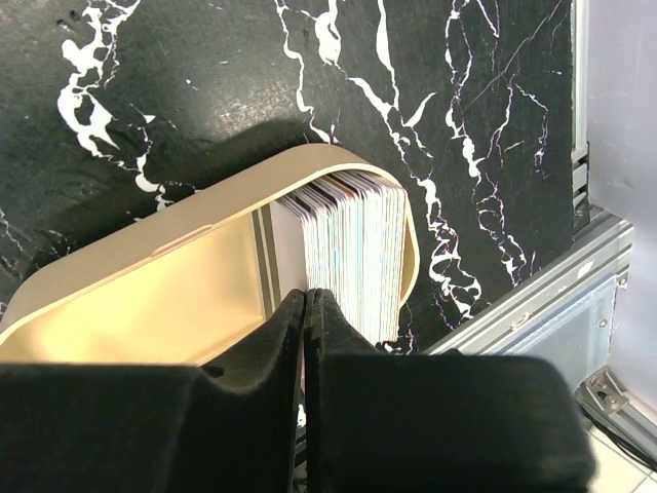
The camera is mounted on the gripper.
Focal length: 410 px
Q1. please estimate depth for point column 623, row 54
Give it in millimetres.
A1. Approximately 258 mm.

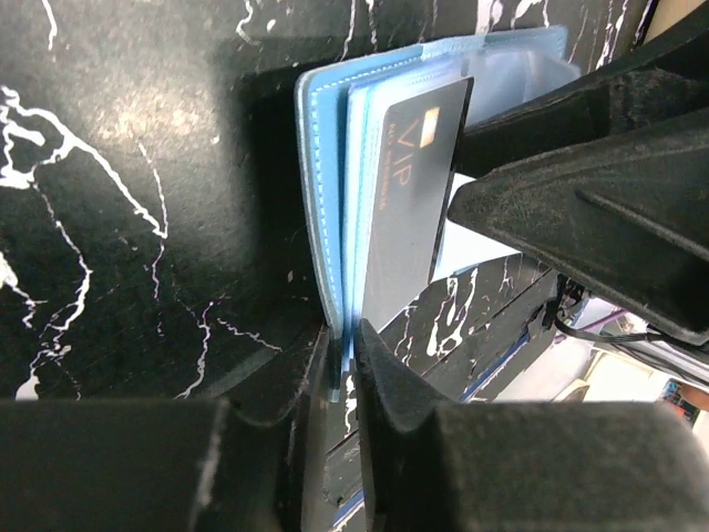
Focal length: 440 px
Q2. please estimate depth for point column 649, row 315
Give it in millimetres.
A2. Approximately 125 mm.

